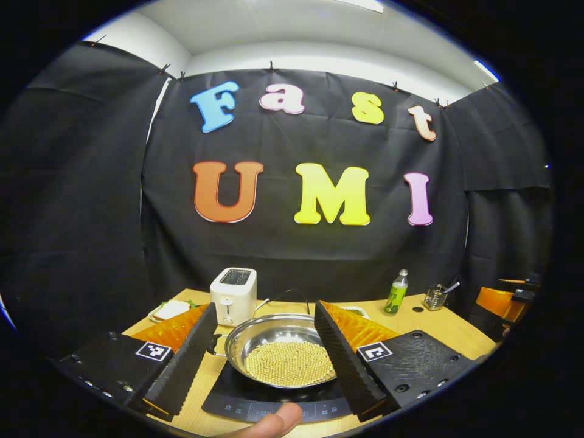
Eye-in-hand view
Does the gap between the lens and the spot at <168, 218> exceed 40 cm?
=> yep
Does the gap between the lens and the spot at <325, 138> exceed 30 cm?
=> yep
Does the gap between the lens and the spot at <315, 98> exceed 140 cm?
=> nope
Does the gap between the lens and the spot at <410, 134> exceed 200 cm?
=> nope
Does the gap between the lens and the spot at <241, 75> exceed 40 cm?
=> yep
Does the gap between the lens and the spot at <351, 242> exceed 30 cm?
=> yep
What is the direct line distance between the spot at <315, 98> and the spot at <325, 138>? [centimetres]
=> They're about 26.8 cm apart.
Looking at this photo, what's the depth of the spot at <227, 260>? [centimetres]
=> Approximately 76.1 cm.
